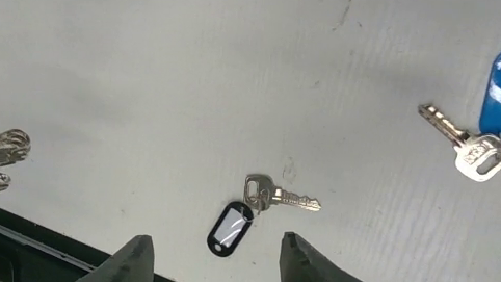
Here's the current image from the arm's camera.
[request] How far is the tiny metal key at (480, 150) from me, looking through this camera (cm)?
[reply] 23.9 centimeters
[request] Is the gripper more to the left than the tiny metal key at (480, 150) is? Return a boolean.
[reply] true
